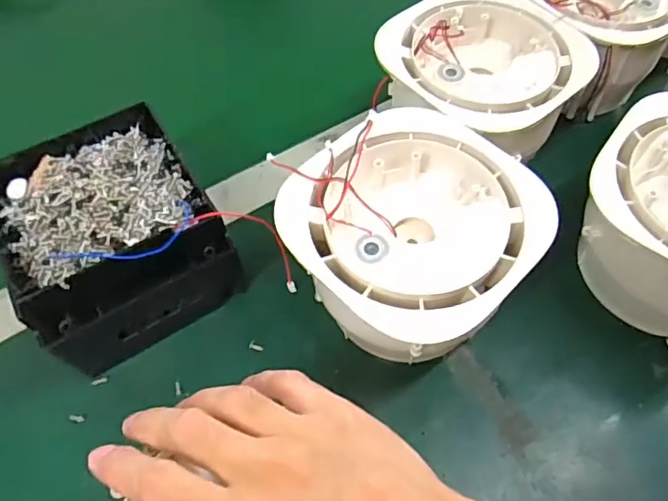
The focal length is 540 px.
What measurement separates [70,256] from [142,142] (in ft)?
0.327

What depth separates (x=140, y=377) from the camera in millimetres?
364

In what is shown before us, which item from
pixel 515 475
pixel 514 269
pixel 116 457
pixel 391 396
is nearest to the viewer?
pixel 116 457

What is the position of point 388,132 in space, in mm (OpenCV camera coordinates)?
(35, -76, 338)

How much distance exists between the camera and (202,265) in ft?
1.219

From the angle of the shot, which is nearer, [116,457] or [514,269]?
[116,457]

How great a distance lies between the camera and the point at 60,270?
34.2 cm

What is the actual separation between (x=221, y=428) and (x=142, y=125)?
255 mm

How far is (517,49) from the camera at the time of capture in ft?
1.325

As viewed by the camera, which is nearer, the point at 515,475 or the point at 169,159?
the point at 515,475

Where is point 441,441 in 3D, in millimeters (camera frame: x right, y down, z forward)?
(68, 117, 337)

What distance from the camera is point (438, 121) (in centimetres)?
34.2

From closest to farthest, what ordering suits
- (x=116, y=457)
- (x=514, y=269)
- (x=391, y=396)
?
(x=116, y=457)
(x=514, y=269)
(x=391, y=396)

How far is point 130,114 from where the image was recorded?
1.302 ft

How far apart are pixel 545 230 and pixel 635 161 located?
11.0cm

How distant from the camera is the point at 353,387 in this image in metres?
0.357

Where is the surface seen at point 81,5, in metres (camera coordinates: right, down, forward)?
(-0.366, -0.361, 0.804)

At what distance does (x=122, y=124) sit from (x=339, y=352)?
0.734 feet

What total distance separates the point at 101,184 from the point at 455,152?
22.7 centimetres

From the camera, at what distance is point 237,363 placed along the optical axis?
0.365m

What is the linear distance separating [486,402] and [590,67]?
0.245 meters

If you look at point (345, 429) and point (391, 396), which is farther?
point (391, 396)

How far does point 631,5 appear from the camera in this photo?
40.4 cm
